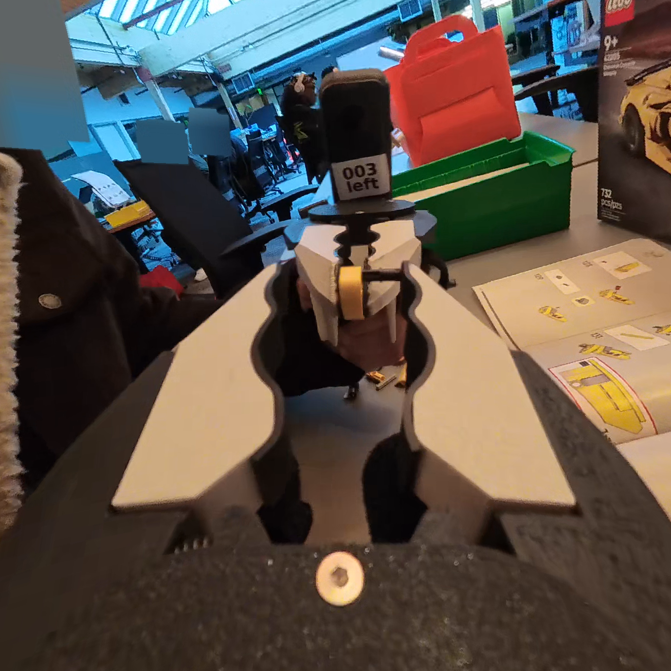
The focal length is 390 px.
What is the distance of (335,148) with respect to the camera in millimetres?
259

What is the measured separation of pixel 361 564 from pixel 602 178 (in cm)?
56.5

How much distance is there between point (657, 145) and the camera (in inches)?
14.53

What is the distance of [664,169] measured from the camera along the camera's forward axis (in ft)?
1.213

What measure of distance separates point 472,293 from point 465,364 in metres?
0.403

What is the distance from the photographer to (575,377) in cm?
27.3

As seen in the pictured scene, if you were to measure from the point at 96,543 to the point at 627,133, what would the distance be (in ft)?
1.788

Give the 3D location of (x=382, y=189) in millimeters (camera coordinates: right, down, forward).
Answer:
(34, -109, 279)

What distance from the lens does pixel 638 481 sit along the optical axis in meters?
0.065

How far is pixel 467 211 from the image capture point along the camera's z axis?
0.505 m

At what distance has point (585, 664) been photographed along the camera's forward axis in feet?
0.147

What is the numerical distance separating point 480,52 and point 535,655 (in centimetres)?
111.6

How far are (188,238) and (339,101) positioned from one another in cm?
100.7

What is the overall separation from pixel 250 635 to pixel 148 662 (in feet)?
0.036

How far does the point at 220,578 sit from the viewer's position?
0.053 metres

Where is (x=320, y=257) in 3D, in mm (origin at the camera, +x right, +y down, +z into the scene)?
(-6, -37, 176)

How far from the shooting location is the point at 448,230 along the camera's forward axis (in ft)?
1.725

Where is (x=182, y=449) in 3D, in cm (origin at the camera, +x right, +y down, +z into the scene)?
(-2.7, 2.0, 7.3)
